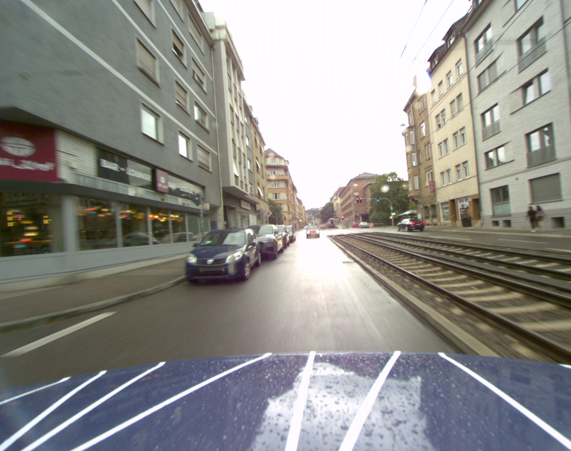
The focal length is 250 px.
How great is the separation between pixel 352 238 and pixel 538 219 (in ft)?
47.5

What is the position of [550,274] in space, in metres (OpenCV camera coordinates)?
(7.23, 1.34, 6.04)

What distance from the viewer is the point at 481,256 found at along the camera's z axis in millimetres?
9298

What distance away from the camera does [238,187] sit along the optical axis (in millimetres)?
20519

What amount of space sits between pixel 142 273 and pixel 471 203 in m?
28.0

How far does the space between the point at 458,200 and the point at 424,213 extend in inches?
343

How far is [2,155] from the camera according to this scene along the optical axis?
7138 millimetres

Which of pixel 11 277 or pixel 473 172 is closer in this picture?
pixel 11 277

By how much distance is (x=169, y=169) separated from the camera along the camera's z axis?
42.0 feet

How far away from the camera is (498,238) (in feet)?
45.8

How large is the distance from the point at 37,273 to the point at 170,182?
6.70 meters

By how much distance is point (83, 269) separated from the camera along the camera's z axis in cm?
792

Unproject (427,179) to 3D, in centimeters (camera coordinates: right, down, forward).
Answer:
(1984, -631, 3274)

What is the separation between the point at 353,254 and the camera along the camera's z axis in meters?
12.4

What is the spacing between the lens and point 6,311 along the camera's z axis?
5.77 m

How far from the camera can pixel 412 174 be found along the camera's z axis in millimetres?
35419

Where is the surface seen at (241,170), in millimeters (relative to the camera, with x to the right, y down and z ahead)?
(-3635, -4680, 22109)

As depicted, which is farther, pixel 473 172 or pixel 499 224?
pixel 473 172

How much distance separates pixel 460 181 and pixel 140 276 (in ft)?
96.5

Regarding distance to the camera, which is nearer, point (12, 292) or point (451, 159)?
point (12, 292)

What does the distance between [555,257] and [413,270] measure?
173 inches

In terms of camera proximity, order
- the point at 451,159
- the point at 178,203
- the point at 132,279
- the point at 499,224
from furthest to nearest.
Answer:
the point at 451,159
the point at 499,224
the point at 178,203
the point at 132,279

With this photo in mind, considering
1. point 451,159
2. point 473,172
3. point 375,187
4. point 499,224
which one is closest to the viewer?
point 499,224
